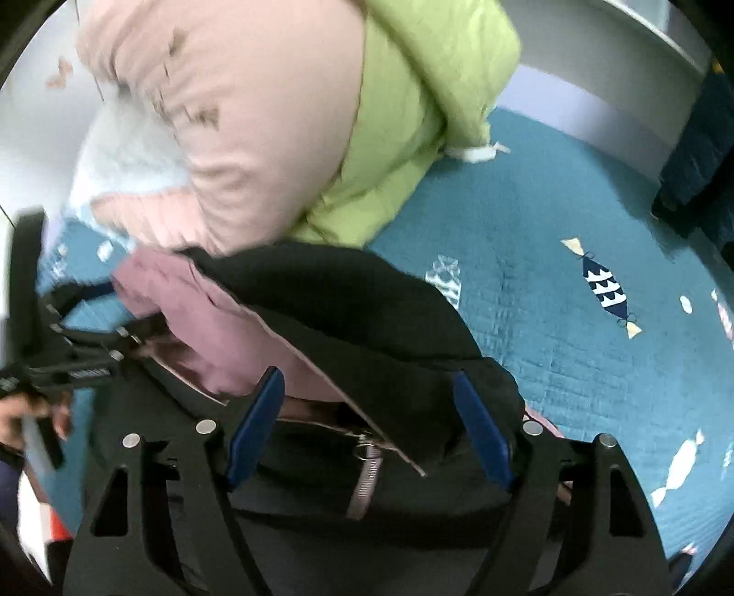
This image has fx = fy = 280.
depth of the lime-green garment at (413, 114)
roughly 21.4 centimetres
The pink duvet at (257, 137) is how far from the camera?
roughly 15.9 centimetres
Which one is more distant from the lens: the surface at (542, 140) or the surface at (357, 109)?
the surface at (542, 140)
Estimate the distance from the camera to the surface at (474, 178).
roughly 38.4 centimetres
